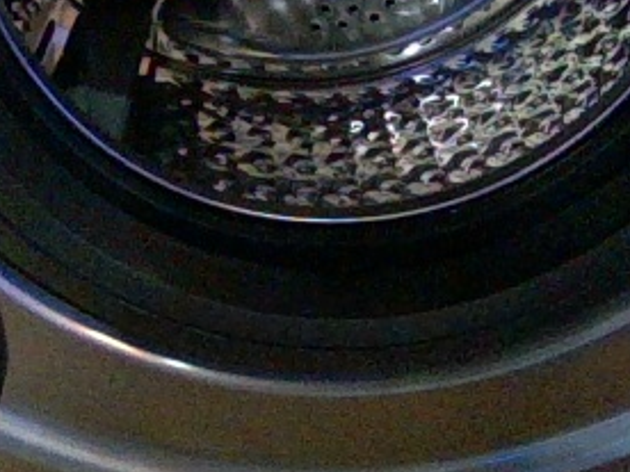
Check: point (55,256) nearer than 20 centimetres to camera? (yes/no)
No.

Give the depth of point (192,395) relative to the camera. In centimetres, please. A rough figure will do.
41 centimetres, roughly.

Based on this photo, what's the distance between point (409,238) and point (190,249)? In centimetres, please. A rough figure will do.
Just about 11 centimetres.

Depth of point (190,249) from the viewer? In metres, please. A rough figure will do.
Close to 0.41 metres.

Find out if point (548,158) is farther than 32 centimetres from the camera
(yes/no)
Yes.

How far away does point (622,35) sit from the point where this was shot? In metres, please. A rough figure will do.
Around 0.49 metres.

